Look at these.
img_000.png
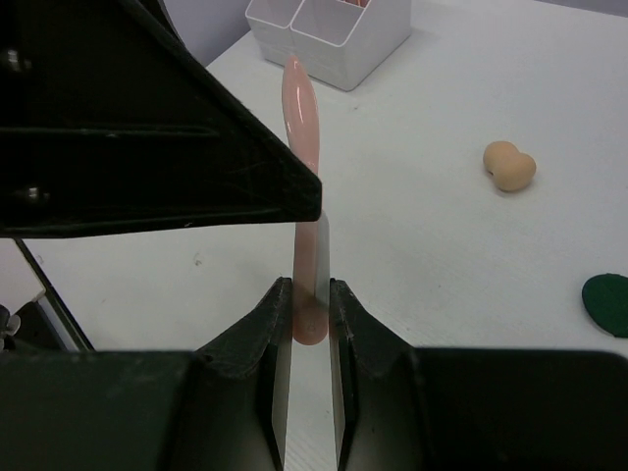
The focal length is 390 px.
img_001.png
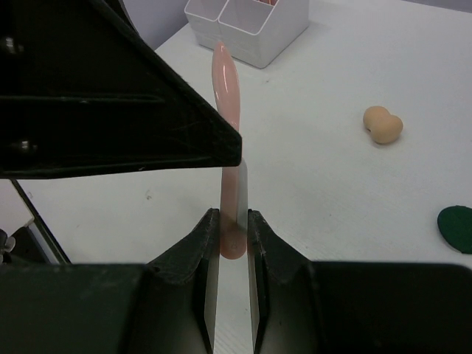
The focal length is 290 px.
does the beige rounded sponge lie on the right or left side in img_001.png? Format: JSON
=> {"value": "right"}
